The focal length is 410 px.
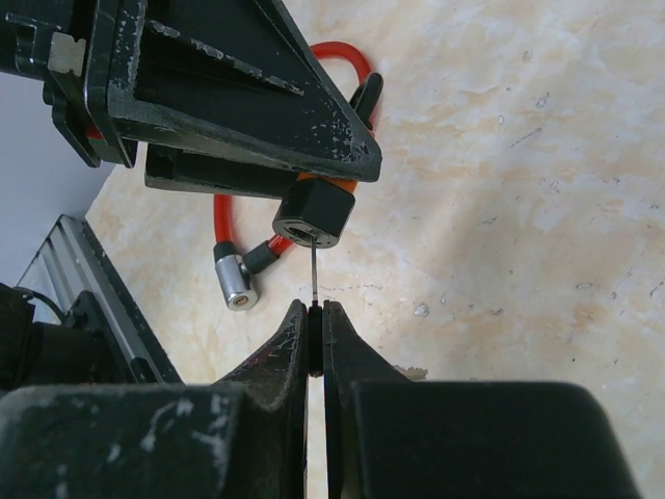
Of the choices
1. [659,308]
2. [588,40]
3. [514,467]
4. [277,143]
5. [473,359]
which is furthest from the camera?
[588,40]

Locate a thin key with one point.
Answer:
[314,270]

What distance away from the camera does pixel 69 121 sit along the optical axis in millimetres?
110

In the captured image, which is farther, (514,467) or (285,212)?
(285,212)

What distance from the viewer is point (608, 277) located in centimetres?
19.4

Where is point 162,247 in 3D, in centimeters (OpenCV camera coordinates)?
(-18.0, -0.5, 43.2)

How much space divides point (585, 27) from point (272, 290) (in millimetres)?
270

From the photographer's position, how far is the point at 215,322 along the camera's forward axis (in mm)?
344

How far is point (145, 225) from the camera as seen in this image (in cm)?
46.8

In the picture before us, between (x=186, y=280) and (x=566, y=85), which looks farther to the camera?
(x=186, y=280)

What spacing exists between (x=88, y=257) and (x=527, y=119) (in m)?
0.527

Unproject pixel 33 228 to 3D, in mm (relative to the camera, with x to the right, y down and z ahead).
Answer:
(-456, -38, 615)

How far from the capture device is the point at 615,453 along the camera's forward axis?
3.2 cm

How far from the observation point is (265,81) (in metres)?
0.119

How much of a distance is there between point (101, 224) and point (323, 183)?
507mm

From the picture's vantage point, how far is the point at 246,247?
35.3 centimetres

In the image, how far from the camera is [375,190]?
0.293 m

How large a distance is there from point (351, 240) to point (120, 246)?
1.096ft
